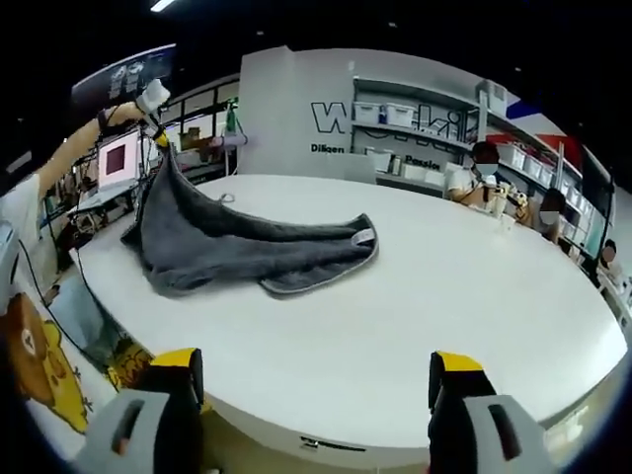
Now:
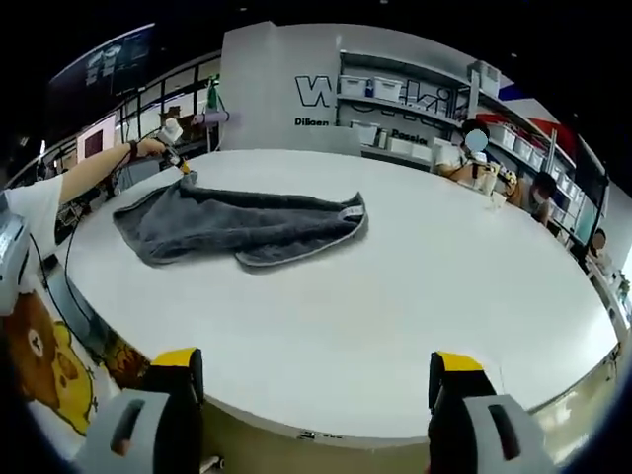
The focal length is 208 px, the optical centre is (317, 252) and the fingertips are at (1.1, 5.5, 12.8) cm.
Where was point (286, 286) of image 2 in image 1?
[305, 310]
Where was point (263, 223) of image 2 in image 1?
[281, 250]
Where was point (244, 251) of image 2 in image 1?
[269, 278]
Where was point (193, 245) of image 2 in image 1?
[216, 275]
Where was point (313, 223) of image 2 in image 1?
[330, 249]
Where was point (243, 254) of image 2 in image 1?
[268, 281]
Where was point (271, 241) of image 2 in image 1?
[293, 268]
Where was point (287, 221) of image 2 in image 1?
[303, 248]
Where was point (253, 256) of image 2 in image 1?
[278, 283]
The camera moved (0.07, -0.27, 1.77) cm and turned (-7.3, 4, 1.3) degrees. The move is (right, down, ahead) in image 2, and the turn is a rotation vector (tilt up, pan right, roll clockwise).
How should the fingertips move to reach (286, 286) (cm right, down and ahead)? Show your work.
Match in image 1: (305, 310)
Lens distortion: small
Corrected for the turn = (305, 310) rotated by (7.3, -4, -1.3) degrees = (292, 283)
Parallax in x = 292 − 286 = 6 px, too small to triangulate
Depth ≈ 25.4 cm
Right of the camera = (x − centre x) × depth / focal length = (286 − 317) × 25.4 / 208 = -3.8 cm
Down from the camera = (y − centre y) × depth / focal length = (286 − 252) × 25.4 / 208 = 4.2 cm
From the fingertips = (right, down, depth) − fingertips = (-3.8, 4.2, 25.4) − (1.1, 5.5, 12.8) = (-4.9, -1.3, 12.6) cm
Would closing now pinch that exact spot? no
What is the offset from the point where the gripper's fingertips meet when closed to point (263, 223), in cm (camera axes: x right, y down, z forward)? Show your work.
Match in image 1: (281, 250)
Lens distortion: small
Corrected for the turn = (281, 250) rotated by (7.3, -4, -1.3) degrees = (265, 224)
Parallax in x = 265 − 263 = 2 px, too small to triangulate
Depth ≈ 32.5 cm
Right of the camera ≈ -8.7 cm
Down from the camera ≈ -4.7 cm
From the fingertips = (right, down, depth) − fingertips = (-8.7, -4.7, 32.5) − (1.1, 5.5, 12.8) = (-9.8, -10.2, 19.7) cm
Would closing now pinch that exact spot? no
